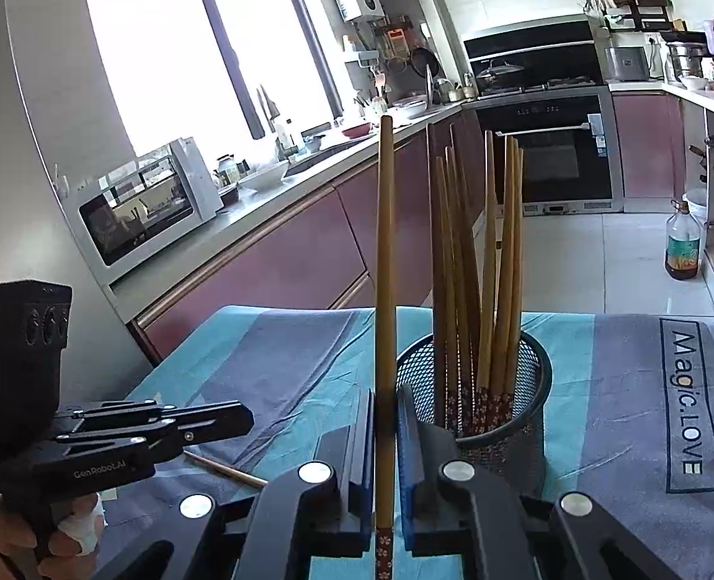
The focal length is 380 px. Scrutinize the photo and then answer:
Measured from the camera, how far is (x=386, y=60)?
7.396ft

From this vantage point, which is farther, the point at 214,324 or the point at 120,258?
the point at 120,258

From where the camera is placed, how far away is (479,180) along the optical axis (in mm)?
2197

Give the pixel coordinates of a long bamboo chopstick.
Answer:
(384, 274)

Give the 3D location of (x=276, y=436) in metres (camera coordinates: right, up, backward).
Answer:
(-0.075, -0.132, -0.322)

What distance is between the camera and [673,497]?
0.14 metres

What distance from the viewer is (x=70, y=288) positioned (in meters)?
0.19

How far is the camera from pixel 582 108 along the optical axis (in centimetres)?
164.9

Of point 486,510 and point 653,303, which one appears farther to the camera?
point 653,303

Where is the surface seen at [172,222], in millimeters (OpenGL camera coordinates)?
(-470, 174, -881)

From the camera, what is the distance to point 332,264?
1.13m

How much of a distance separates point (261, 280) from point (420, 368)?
744mm

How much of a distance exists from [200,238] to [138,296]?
0.23 meters

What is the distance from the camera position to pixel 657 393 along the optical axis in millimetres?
205

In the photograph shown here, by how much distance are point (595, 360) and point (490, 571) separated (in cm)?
27.3

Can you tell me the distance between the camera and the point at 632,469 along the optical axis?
173 millimetres

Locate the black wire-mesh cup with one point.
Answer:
(504, 373)

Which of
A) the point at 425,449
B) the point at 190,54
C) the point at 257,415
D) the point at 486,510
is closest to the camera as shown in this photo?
the point at 486,510

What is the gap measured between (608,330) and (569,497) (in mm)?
273
